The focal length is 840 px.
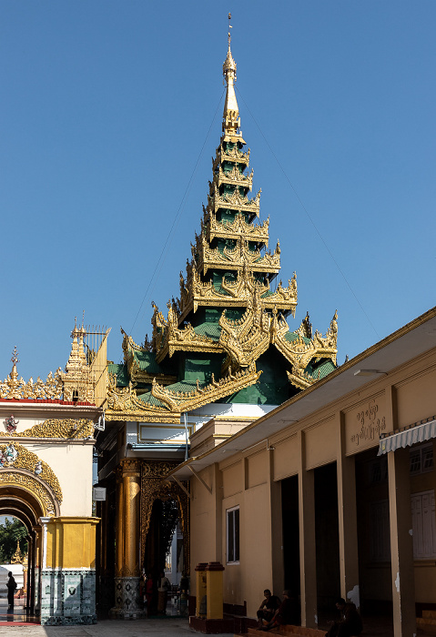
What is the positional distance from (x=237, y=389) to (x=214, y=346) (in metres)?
2.69

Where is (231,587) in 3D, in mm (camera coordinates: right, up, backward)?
(300, -5907, -18484)

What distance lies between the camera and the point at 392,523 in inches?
420

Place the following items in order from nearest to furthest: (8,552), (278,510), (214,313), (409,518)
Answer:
(409,518)
(278,510)
(214,313)
(8,552)

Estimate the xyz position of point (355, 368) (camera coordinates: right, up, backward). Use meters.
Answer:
(1.78, -0.64, -10.88)

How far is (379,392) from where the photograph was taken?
37.9ft

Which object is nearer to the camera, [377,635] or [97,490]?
[377,635]

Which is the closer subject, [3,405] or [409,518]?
[409,518]

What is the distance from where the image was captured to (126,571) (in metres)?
22.3

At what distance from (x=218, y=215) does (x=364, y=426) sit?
20398 mm

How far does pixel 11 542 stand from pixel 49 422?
148ft

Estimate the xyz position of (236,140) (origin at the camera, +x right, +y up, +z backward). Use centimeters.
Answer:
(71, 697, -3297)

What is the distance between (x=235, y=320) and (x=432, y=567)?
14.4 m

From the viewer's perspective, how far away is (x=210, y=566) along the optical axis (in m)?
17.2

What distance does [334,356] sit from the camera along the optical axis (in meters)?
26.9

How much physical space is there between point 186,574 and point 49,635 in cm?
811

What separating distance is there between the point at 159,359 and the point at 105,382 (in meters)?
5.35

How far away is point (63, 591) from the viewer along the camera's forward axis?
17.9m

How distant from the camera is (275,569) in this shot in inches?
607

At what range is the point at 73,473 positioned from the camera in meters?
18.7

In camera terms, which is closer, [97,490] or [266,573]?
[266,573]

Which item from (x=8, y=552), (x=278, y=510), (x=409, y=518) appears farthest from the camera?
(x=8, y=552)

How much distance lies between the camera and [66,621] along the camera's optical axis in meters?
17.9
